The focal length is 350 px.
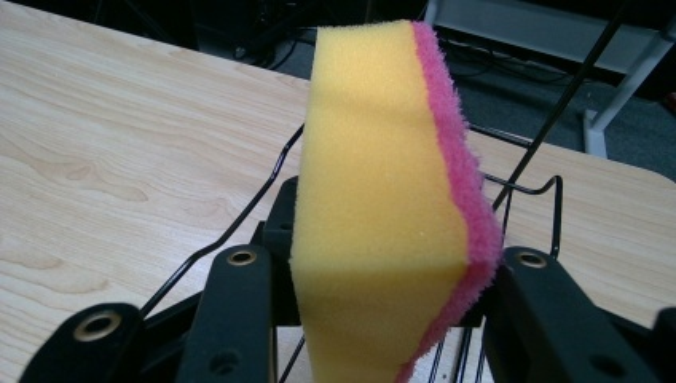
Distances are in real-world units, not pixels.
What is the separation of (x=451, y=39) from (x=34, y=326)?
77.04 inches

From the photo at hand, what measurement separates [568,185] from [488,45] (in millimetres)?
1729

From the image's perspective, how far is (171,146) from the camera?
0.265 metres

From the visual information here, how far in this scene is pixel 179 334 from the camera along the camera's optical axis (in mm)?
69

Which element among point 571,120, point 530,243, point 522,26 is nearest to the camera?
point 530,243

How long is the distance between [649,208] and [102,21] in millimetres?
1576

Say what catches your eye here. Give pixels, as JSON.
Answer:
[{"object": "yellow sponge", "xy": [375, 184]}]

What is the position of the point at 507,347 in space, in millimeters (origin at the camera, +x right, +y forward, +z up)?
(35, 69, -31)

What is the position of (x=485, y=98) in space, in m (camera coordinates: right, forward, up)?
(0.650, 1.504, 0.411)

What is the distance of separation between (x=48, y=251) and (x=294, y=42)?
167.5 centimetres

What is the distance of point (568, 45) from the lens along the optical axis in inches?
49.22

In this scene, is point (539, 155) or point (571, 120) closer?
point (539, 155)

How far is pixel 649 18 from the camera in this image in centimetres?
113.3

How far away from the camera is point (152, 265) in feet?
0.651

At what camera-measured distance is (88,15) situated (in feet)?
3.987

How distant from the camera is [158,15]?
1.305 metres

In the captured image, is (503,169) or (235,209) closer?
(235,209)

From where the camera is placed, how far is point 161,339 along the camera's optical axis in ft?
0.219
